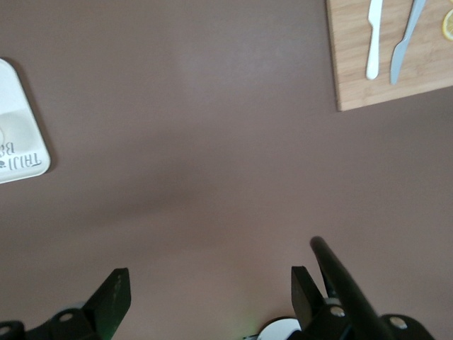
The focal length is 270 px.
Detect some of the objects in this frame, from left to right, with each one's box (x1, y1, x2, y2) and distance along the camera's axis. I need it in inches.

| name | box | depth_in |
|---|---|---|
| wooden cutting board | [328, 0, 453, 110] | 21.0 |
| white knife | [366, 0, 383, 80] | 20.7 |
| white knife | [390, 0, 426, 84] | 20.4 |

